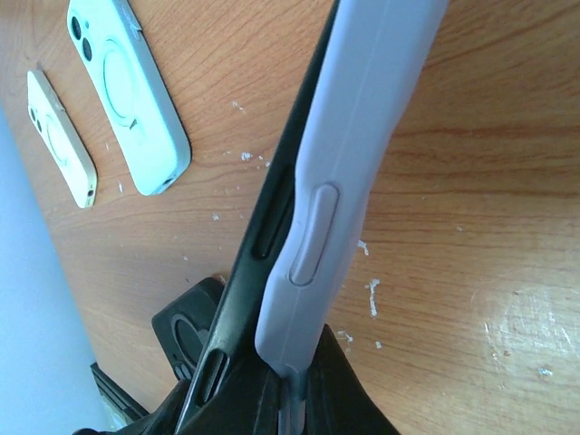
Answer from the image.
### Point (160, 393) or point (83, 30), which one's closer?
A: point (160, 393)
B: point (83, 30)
B: point (83, 30)

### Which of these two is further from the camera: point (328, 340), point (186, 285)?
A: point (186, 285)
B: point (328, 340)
A: point (186, 285)

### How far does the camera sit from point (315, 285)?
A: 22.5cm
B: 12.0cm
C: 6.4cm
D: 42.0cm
C: 6.4cm

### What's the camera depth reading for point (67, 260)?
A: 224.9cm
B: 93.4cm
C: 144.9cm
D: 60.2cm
D: 60.2cm

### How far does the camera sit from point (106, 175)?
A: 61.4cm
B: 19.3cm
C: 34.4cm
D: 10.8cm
C: 34.4cm

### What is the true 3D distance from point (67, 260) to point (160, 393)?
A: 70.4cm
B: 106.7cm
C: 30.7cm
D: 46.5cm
C: 30.7cm

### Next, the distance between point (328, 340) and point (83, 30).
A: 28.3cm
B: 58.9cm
A: 28.3cm

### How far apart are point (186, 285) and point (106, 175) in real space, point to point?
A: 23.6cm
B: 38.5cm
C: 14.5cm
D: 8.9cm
C: 14.5cm

